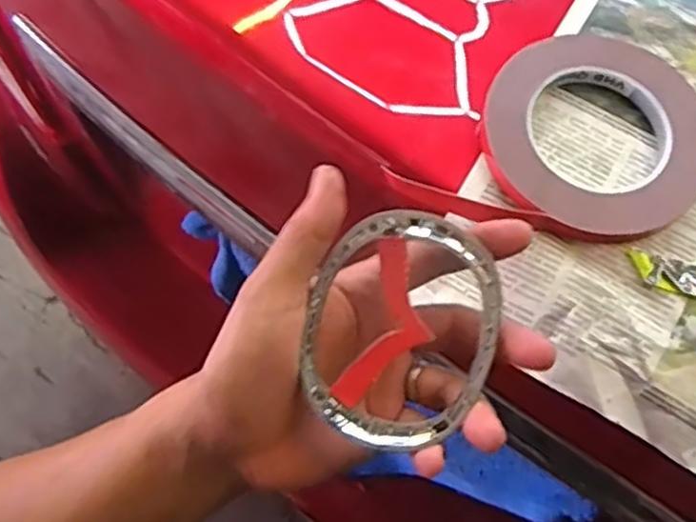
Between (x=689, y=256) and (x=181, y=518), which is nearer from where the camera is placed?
(x=181, y=518)

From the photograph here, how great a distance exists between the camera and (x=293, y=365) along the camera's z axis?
12.37 inches

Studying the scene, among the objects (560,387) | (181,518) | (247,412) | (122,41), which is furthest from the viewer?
(122,41)

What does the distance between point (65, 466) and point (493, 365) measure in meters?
0.214

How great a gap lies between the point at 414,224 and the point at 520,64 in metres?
0.154

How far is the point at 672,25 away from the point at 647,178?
0.378 feet

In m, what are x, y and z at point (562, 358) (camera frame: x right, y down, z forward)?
(0.112, 0.051, 0.390)

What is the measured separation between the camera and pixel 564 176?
416 millimetres

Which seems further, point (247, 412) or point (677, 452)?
point (677, 452)

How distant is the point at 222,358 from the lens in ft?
1.031

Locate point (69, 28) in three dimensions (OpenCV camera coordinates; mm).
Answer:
(-421, -351, 1091)

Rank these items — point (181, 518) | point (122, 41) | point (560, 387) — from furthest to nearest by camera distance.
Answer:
point (122, 41) > point (560, 387) > point (181, 518)

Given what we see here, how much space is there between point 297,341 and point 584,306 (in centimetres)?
16.4

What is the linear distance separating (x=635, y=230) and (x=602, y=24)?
0.142 metres

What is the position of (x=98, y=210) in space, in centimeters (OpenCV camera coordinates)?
(-32.0, -6.4, 93.0)

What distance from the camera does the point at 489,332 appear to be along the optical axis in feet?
1.056

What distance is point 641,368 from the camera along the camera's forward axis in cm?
38.1

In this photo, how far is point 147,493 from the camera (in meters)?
0.339

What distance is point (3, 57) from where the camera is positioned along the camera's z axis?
2.545 ft

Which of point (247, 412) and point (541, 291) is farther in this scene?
point (541, 291)

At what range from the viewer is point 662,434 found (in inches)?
15.00

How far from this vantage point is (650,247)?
1.319 feet

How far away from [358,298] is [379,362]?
0.117 ft
